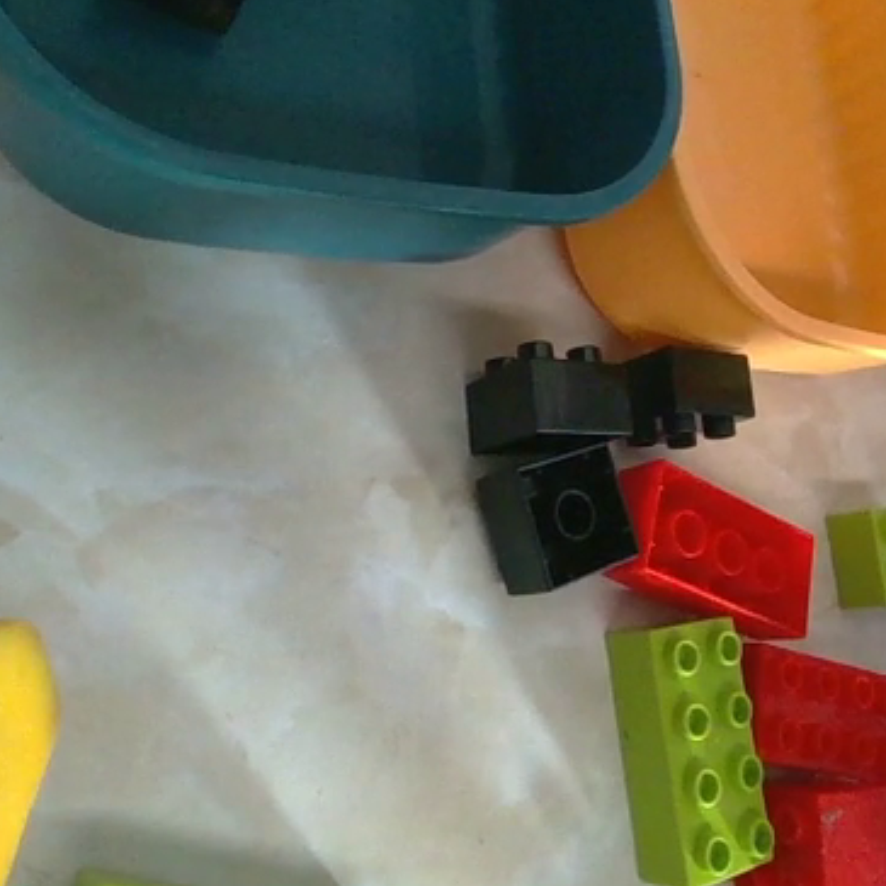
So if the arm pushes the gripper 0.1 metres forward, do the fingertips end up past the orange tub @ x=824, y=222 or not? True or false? False.
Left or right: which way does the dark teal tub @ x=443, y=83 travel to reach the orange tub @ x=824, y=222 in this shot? Right.
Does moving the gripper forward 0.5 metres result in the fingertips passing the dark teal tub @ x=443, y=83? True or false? True.
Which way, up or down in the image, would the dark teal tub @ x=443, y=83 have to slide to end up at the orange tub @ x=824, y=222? Down.
